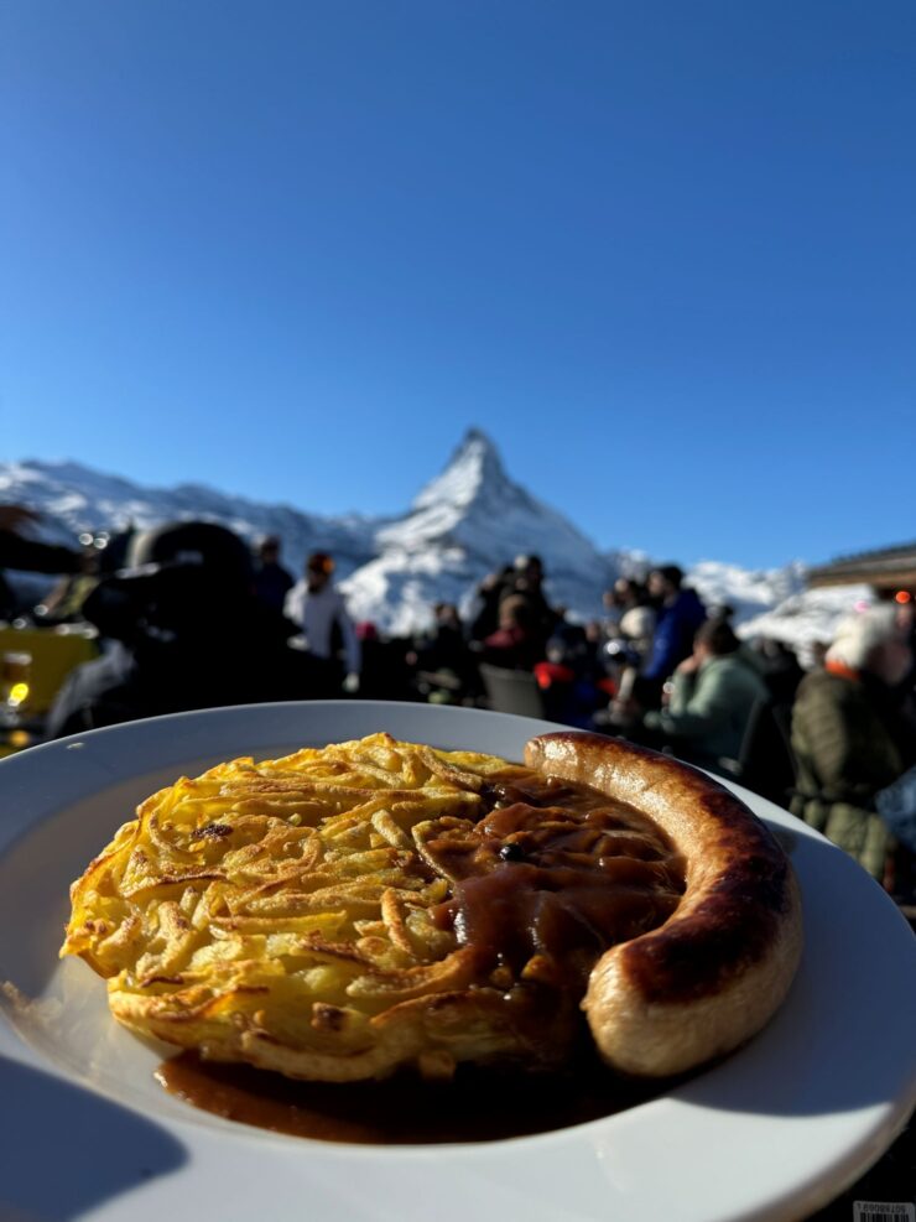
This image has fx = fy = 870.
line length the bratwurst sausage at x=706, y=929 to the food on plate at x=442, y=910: 0.076 m
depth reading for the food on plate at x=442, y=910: 0.259 m
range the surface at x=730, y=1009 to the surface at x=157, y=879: 0.174 m
